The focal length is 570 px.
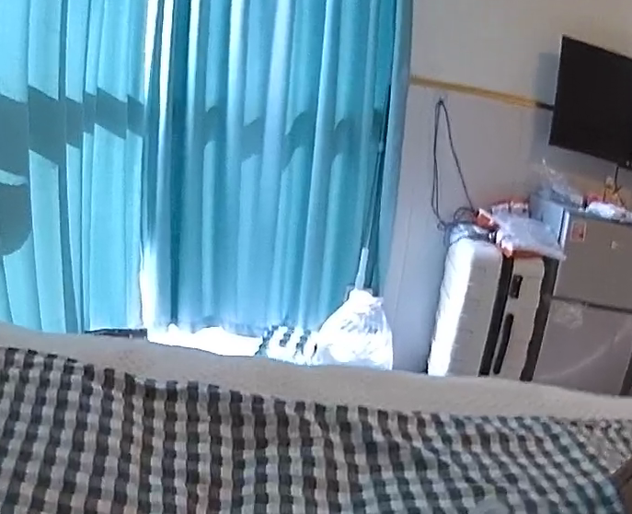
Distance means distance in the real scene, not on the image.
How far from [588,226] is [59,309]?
5.253 ft

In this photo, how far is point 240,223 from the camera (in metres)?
2.25

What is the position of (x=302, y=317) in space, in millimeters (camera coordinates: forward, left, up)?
(2315, 57, -246)

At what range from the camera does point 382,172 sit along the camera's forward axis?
212.5 cm

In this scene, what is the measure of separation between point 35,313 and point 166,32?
1286mm

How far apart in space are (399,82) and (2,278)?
1539 mm

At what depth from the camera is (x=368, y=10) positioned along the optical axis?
79.51 inches

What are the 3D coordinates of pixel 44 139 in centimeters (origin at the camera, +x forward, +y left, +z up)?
(118.3, 60.8, 29.1)

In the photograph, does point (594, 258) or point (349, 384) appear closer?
point (349, 384)

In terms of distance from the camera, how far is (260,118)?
213.8 cm

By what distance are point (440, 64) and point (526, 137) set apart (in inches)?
16.41

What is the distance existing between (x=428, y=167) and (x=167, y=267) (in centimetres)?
109.2

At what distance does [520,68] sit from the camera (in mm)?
1978

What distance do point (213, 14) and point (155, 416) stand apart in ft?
6.38

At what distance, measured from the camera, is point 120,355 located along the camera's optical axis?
21.36 inches

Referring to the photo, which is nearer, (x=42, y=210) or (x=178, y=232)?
(x=42, y=210)

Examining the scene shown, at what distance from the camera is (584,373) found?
1.84 m

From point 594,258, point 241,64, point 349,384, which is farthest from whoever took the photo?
point 241,64

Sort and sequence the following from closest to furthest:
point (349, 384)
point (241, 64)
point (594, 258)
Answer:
point (349, 384) → point (594, 258) → point (241, 64)

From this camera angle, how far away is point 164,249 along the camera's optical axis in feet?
7.26

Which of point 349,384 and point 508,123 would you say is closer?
point 349,384

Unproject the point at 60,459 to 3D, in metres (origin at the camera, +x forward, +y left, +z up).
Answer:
(0.370, 0.189, -0.145)

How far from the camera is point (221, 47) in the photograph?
207.7cm
